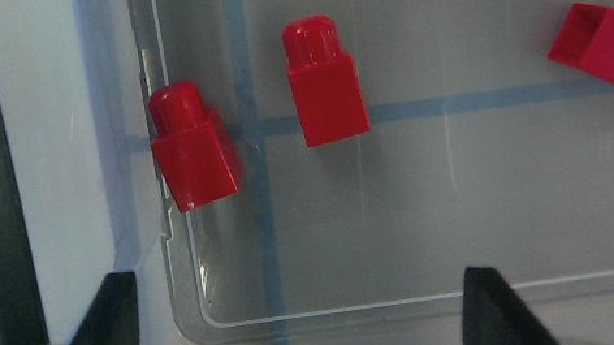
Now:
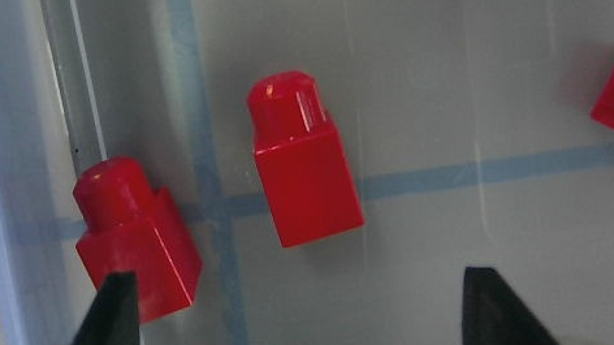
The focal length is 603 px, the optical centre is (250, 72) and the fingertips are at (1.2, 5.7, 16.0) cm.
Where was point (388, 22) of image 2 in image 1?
out of view
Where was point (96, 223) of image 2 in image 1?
[165, 128]
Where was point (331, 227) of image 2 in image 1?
[345, 131]
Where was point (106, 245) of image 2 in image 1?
[172, 144]
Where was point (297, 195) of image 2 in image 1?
[319, 106]
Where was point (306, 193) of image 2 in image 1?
[326, 104]
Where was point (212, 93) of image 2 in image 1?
[252, 36]
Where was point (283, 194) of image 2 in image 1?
[310, 103]
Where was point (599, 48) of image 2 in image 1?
[551, 5]
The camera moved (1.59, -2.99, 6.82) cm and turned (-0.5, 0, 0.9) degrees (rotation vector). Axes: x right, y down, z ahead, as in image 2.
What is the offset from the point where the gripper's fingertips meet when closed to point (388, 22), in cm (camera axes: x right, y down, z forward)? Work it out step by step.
Same point in image 1: out of view, so can't triangulate
Depth by eye ~ 23.9 cm
Right of the camera = (x - centre x) * depth / focal length = (388 - 250) * 23.9 / 603 = 5.5 cm
Down from the camera = (y - centre y) * depth / focal length = (22 - 72) * 23.9 / 603 = -2.0 cm
Offset = (right, down, depth) - fingertips = (5.5, -2.0, 23.9) - (1.2, 5.7, 16.0) = (4.3, -7.7, 7.9) cm
Between the fingers? no
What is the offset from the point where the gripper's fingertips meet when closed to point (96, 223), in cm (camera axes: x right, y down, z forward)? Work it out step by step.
Same point in image 1: (165, 128)
Lens distortion: small
Without the rotation = (165, 128) rotated by (0.5, 0, -0.9) degrees = (166, 124)
Disparity in y = 124 - 223 = -99 px
Pixels from centre = 124 - 72 = 52 px
Depth = (focal length * move down - pixels from centre * move ahead) / disparity = (603 * (-2.99) - 52 * 6.82) / (-99) = (-1802.97 - 354.64) / (-99) = -2157.61 / (-99) = 21.8 cm
Right of the camera = (x - centre x) * depth / focal length = (96 - 250) * 21.8 / 603 = -5.6 cm
Down from the camera = (y - centre y) * depth / focal length = (223 - 72) * 21.8 / 603 = 5.5 cm
Offset = (right, down, depth) - fingertips = (-5.6, 5.5, 21.8) - (1.2, 5.7, 16.0) = (-6.8, -0.2, 5.8) cm
Between the fingers? no
